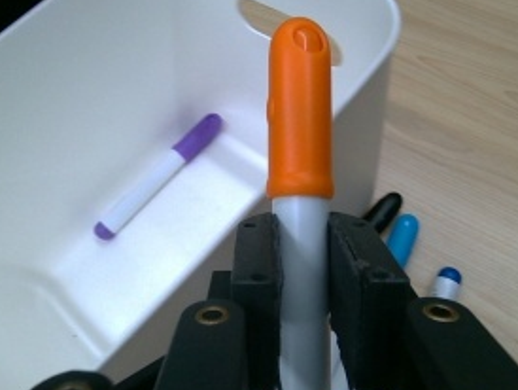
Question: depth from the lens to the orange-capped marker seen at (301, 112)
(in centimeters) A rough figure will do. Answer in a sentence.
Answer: From where the picture was taken, the orange-capped marker seen at (301, 112) is about 9 cm away.

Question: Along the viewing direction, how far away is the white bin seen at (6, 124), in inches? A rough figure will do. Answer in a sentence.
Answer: From the lens, the white bin seen at (6, 124) is about 9 in away.

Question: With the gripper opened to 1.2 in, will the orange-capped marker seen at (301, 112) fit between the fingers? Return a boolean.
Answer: True

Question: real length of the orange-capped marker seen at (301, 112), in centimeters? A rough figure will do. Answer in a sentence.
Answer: The longest visible dimension of the orange-capped marker seen at (301, 112) is 4 cm.

